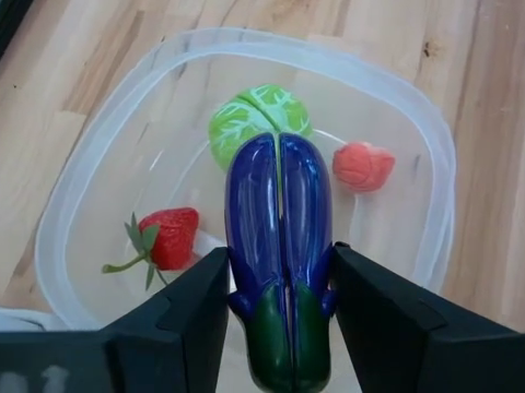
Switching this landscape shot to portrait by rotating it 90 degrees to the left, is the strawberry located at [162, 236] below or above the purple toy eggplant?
below
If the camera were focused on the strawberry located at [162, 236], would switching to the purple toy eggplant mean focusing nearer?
yes
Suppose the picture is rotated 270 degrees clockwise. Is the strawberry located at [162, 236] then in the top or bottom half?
bottom
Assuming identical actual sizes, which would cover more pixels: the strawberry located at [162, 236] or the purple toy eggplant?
the purple toy eggplant
